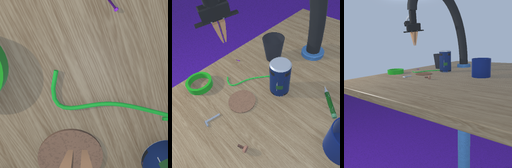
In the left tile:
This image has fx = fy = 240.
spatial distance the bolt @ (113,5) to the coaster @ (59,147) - 0.199 m
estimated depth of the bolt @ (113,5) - 0.263 m
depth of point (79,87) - 0.301 m
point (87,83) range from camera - 0.300 m
